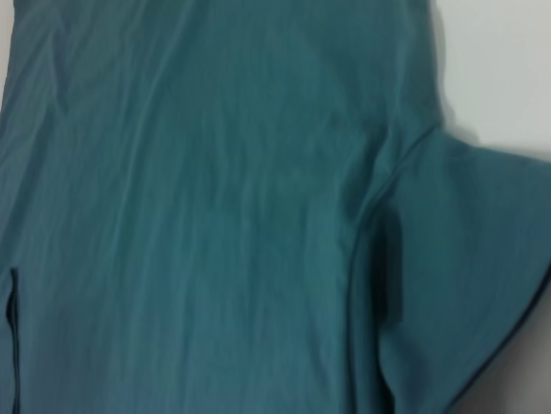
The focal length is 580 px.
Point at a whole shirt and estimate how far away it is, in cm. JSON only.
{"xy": [233, 217], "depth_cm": 32.9}
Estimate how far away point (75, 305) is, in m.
0.423
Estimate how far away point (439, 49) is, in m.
0.266
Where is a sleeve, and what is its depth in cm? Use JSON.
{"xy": [476, 220], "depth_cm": 22.7}
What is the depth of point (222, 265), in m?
0.324
